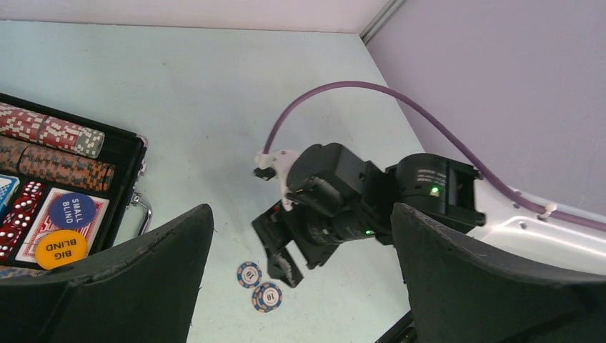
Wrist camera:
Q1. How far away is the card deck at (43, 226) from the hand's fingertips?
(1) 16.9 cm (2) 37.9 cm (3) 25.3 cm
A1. 2

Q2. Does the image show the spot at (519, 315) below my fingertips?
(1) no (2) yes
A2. 2

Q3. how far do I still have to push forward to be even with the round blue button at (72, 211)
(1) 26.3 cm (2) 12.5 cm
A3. 2

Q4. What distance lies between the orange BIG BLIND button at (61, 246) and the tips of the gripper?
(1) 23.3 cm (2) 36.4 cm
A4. 2

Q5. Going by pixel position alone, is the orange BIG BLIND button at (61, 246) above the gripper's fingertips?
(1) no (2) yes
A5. 1

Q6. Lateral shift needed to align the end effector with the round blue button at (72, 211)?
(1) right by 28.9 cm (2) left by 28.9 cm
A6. 2

